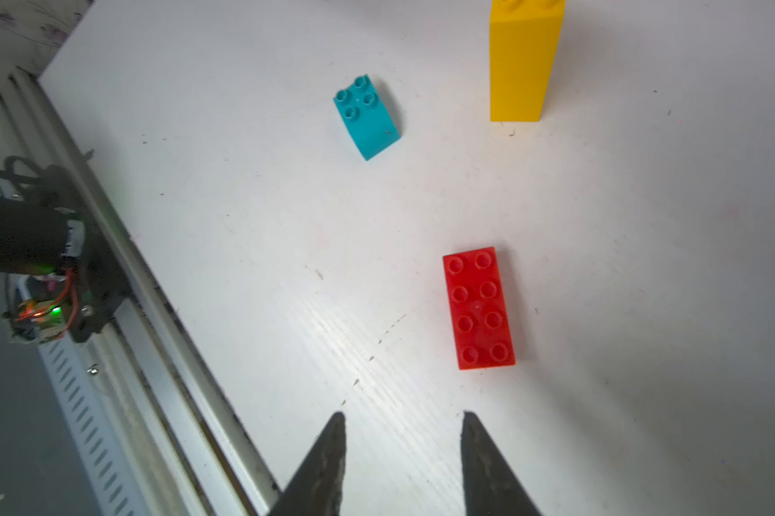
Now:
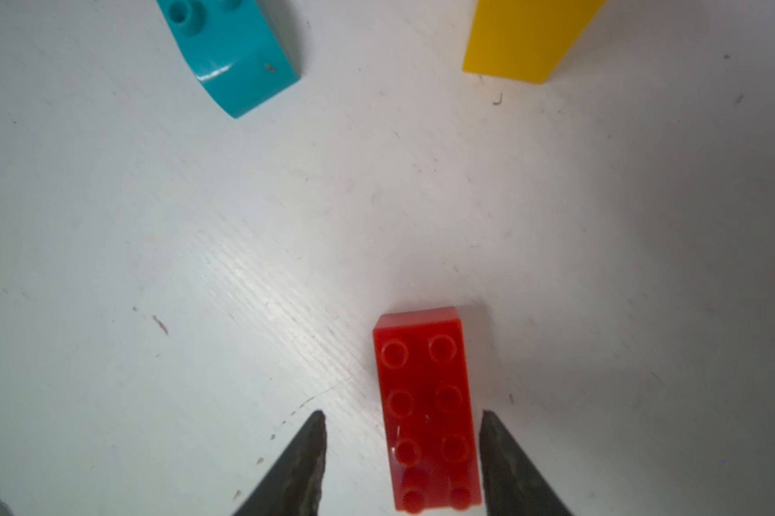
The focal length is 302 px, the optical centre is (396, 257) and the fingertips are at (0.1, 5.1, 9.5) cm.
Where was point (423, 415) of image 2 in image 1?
[473, 300]
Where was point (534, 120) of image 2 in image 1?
[536, 141]
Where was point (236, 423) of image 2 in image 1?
[358, 333]
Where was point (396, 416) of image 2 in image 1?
[457, 301]
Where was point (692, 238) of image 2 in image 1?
[652, 197]
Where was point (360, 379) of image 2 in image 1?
[433, 302]
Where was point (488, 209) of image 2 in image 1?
[511, 193]
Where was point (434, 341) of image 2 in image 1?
[478, 256]
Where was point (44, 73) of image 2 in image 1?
[275, 151]
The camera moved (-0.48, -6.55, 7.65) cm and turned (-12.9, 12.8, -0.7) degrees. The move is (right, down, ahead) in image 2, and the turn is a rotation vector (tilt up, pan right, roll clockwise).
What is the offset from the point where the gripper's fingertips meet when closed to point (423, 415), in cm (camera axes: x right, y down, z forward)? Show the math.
Same point in image 1: (473, 300)
Lens distortion: small
Corrected for the turn = (473, 300) rotated by (12.9, -12.8, 0.7) degrees = (403, 232)
Parallax in y = 232 − 415 = -183 px
Pixels from centre = 232 − 257 = -25 px
Depth = (focal length × move down − pixels from centre × move ahead) ÷ parallax = (302 × (-6.55) − (-25) × 7.65) ÷ (-183) = (-1978.1 − (-191.25)) ÷ (-183) = -1786.85 ÷ (-183) = 9.8 cm
Right of the camera ≈ 0.9 cm
Down from the camera ≈ 4.8 cm
From the fingertips = (right, down, depth) − fingertips = (0.9, 4.8, 9.8) − (0.1, 5.1, 9.5) = (0.8, -0.3, 0.3) cm
Would the fingertips close on that exact spot? yes
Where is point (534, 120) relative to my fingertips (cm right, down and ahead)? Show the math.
Same point in image 1: (536, 141)
Lens distortion: small
Corrected for the turn = (536, 141) rotated by (12.9, -12.8, 0.7) degrees = (473, 69)
Parallax in x = 473 − 534 = -61 px
Pixels from centre = 473 − 396 = 77 px
Depth = (focal length × move right − pixels from centre × move ahead) ÷ parallax = (302 × (-0.48) − 77 × 7.65) ÷ (-61) = (-144.96 − 589.05) ÷ (-61) = -734.01 ÷ (-61) = 12.0 cm
Right of the camera ≈ 5.5 cm
Down from the camera ≈ -5.1 cm
From the fingertips = (right, down, depth) − fingertips = (5.5, -5.1, 12.0) − (0.1, 5.1, 9.5) = (5.4, -10.2, 2.5) cm
Would the fingertips close on that exact spot? no
